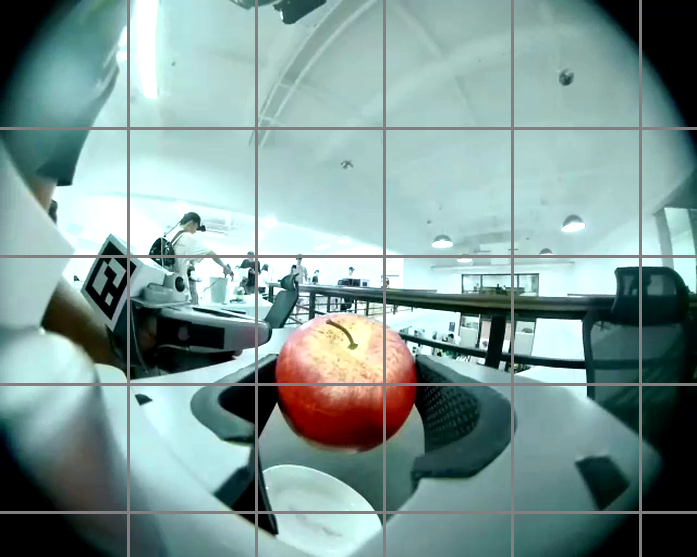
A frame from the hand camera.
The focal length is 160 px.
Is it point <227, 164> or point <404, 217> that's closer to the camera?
point <227, 164>

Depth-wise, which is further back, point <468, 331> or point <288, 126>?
point <468, 331>

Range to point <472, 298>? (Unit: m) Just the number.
0.55

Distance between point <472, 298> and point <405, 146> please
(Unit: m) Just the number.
3.22

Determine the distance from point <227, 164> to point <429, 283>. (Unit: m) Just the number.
7.07

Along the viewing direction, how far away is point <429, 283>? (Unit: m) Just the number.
6.13

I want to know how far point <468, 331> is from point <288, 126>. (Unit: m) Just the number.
8.71

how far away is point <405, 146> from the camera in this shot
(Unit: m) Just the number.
2.49

